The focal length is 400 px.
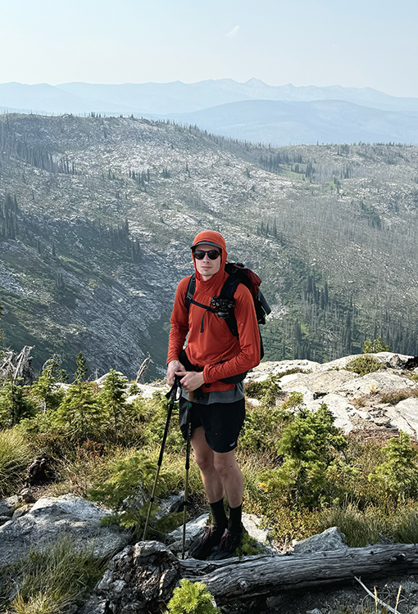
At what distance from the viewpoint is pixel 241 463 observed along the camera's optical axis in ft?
22.0

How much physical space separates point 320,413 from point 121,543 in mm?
4206

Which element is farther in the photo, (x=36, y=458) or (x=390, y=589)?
(x=36, y=458)

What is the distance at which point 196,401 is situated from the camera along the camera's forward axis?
12.5 feet

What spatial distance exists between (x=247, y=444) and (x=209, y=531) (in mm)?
3684

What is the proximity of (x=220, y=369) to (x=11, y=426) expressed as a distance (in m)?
6.03

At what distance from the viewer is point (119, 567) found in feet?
10.7

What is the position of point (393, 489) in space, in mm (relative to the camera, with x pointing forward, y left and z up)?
(5633, -2625, -2602)

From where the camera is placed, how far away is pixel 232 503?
401cm

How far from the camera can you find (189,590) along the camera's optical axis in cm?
274

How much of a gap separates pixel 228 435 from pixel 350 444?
6046 mm

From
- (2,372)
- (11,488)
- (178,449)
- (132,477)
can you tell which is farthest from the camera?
(2,372)

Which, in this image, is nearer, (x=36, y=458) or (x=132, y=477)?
(x=132, y=477)

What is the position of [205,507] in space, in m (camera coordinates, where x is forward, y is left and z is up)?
(5.32, 0.05, -2.69)

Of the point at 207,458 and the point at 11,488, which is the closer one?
the point at 207,458

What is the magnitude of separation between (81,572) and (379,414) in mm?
10502

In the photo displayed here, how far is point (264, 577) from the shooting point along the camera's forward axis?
3.40 m

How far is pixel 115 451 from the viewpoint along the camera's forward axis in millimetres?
6648

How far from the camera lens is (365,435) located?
998 cm

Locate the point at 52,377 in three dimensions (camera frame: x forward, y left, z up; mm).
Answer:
(9555, 3782, -1708)

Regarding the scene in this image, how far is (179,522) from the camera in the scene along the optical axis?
13.9 feet

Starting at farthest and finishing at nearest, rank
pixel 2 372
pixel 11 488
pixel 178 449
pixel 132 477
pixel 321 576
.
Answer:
pixel 2 372
pixel 178 449
pixel 11 488
pixel 132 477
pixel 321 576

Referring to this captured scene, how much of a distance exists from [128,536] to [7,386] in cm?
583
